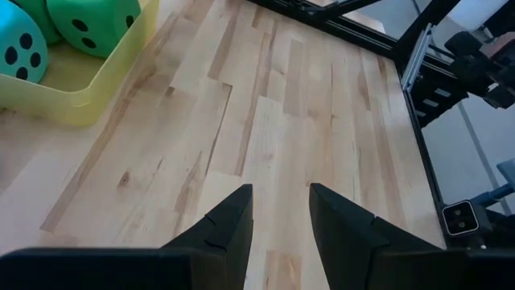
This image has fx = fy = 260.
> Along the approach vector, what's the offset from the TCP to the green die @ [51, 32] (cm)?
25.1 centimetres.
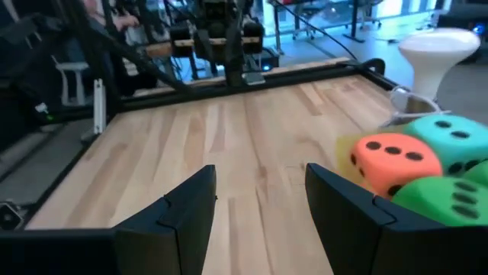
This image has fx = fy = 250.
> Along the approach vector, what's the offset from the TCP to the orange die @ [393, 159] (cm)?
15.1 centimetres.
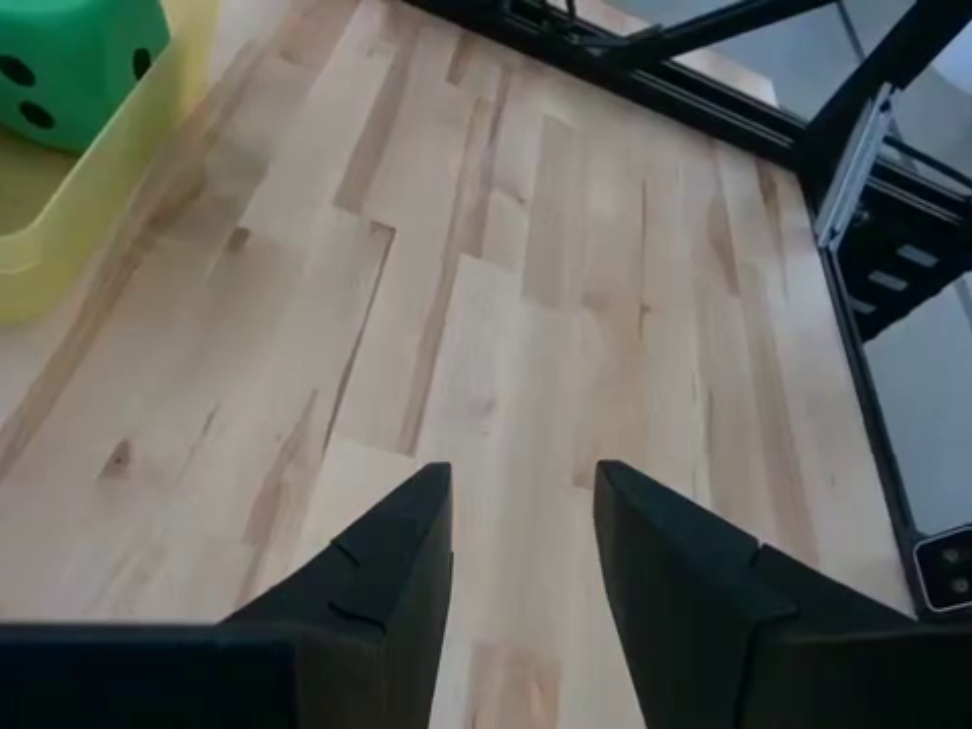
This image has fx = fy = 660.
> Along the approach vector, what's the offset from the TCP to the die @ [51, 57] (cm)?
23.7 centimetres.
